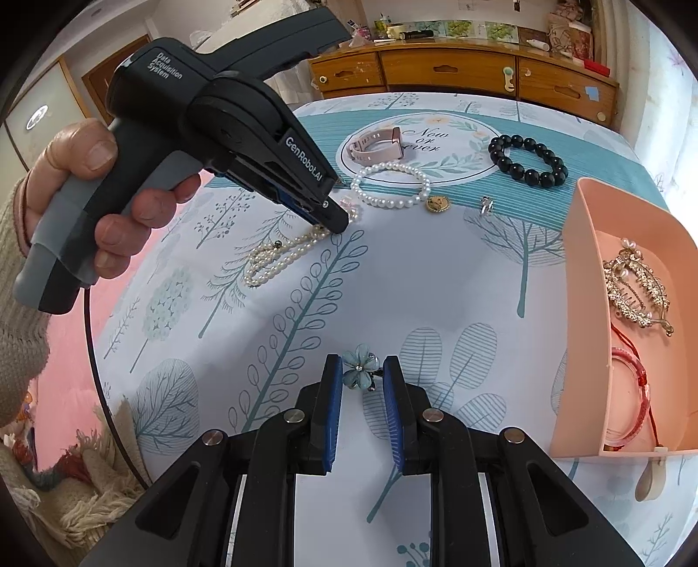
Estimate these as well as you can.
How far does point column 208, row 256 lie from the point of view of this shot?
24.6cm
